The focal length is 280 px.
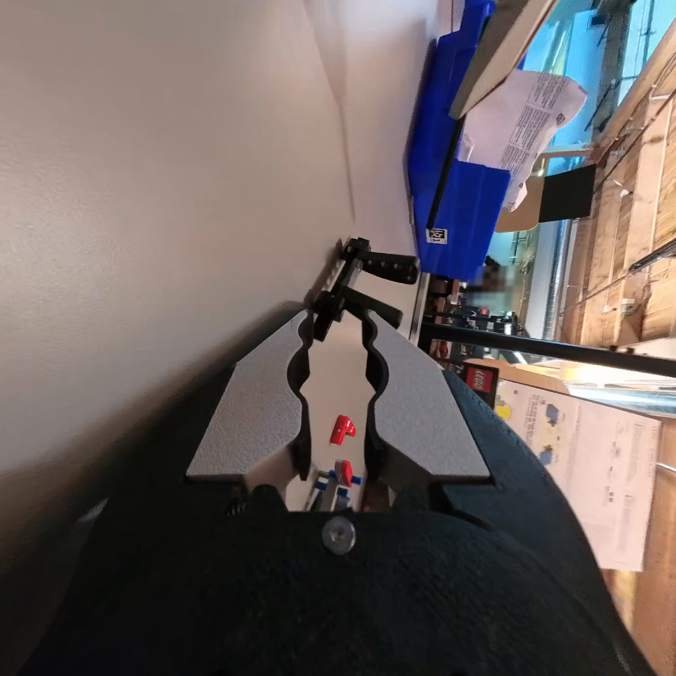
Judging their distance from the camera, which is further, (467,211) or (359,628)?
(467,211)

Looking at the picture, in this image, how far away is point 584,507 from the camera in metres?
0.499

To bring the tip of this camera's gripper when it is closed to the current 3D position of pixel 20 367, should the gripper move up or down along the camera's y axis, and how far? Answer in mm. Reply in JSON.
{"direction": "down", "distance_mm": 20}

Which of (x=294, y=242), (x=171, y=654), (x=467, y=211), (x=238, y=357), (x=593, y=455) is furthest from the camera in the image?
(x=593, y=455)

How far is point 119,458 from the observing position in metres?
0.075

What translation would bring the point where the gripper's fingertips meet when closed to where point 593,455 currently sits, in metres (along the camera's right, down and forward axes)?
(0.459, 0.226, 0.356)

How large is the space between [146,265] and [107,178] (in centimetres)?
2.0

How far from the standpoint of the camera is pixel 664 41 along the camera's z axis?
13.062ft

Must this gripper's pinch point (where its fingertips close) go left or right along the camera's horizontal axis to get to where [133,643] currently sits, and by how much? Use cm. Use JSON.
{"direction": "left", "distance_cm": 2.8}

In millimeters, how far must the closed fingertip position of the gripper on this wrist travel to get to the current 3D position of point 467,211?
287

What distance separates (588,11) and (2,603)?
8228 mm

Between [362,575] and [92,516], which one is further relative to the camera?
[92,516]

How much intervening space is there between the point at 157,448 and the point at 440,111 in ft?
1.281

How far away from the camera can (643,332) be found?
4.228 metres

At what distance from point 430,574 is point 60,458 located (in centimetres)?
7.8

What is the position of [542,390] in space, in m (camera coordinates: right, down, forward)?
(0.362, 0.094, 0.501)

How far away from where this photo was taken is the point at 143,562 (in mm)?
49

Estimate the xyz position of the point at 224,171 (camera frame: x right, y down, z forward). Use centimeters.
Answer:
(-3.6, -5.3, 9.0)

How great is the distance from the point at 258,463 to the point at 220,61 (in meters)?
0.112

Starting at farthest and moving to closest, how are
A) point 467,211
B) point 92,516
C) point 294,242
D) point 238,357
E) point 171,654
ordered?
point 467,211 → point 294,242 → point 238,357 → point 92,516 → point 171,654

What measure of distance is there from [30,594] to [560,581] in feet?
0.347

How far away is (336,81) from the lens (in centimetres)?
14.4

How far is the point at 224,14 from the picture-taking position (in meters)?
0.081

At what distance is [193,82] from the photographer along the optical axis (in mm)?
76

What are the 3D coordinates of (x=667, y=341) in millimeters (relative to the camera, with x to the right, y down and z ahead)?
(3426, 38, 2950)

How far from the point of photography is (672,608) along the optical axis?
302.2cm

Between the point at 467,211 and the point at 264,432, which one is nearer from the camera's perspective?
the point at 264,432
